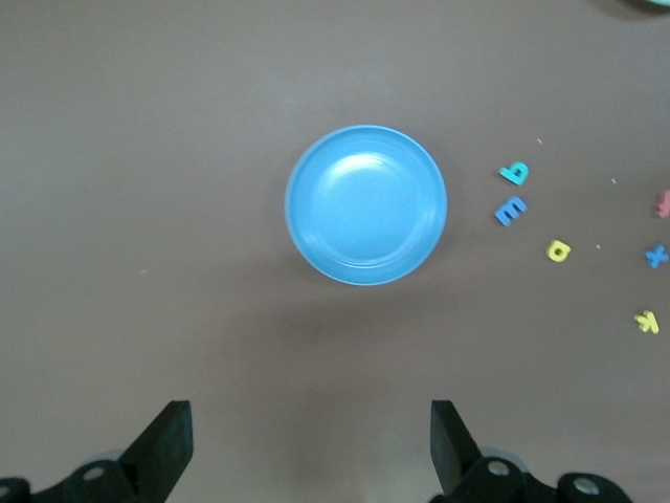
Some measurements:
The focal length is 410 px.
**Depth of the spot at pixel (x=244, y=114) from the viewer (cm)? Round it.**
50 cm

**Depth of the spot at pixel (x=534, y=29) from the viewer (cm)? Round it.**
48 cm

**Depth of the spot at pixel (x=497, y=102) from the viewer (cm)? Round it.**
50 cm

